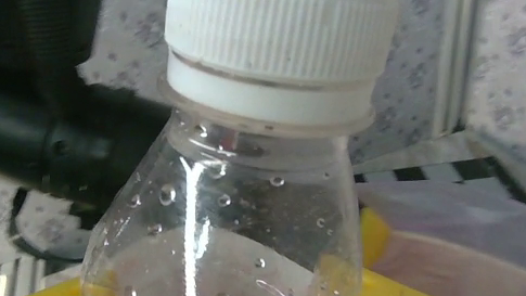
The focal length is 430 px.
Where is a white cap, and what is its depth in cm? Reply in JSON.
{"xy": [277, 41], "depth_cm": 6.2}
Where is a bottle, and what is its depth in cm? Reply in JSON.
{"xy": [223, 269], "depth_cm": 6.4}
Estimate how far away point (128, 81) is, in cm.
56.8
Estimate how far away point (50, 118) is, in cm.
16.9
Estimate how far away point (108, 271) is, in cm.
6.9
